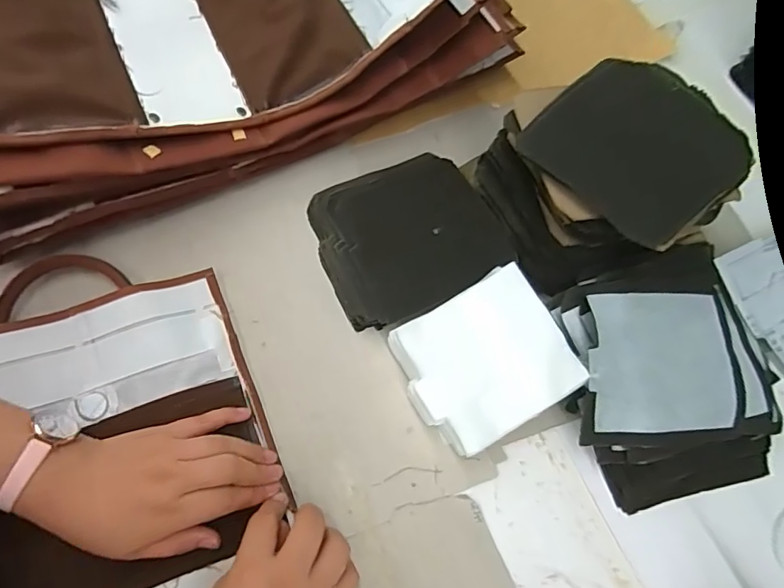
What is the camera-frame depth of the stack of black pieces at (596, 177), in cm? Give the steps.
Opposite edges: (518, 261), (746, 134)
True span parallel to the image plane ≈ 22.0 cm
Apparent span = sqrt((746 - 518)^2 + (261 - 134)^2) = 261 px
Focal length ≈ 510 px
Depth = focal length * true span / apparent span = 510 * 22.0 / 261 = 43.0 cm
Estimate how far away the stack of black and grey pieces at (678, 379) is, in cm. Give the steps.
Opposite edges: (637, 265), (700, 493)
True span parallel to the image plane ≈ 18.7 cm
Apparent span = sqrt((700 - 637)^2 + (493 - 265)^2) = 237 px
Depth = focal length * true span / apparent span = 510 * 18.7 / 237 = 40.2 cm
